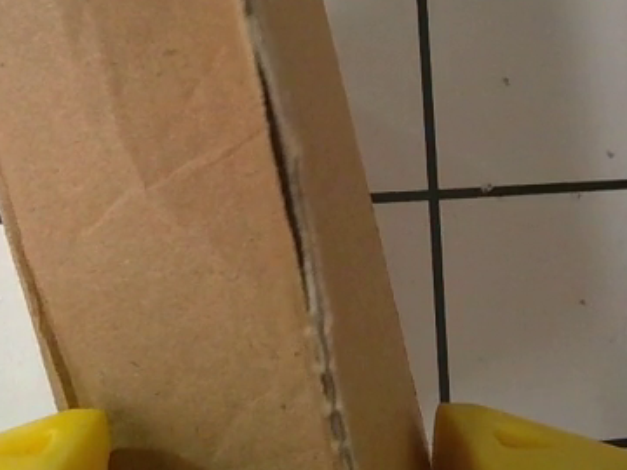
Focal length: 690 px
Q: distance from camera to the surface at column 382, row 227?
A: Relative to the camera, the surface at column 382, row 227 sits at a depth of 25.9 cm.
Q: Find the distance between the surface at column 47, row 141 and the camera.
A: The camera is separated from the surface at column 47, row 141 by 9.0 cm.
Q: Range to the surface at column 159, row 406?
A: Seen from the camera, the surface at column 159, row 406 lies at a depth of 9.1 cm.
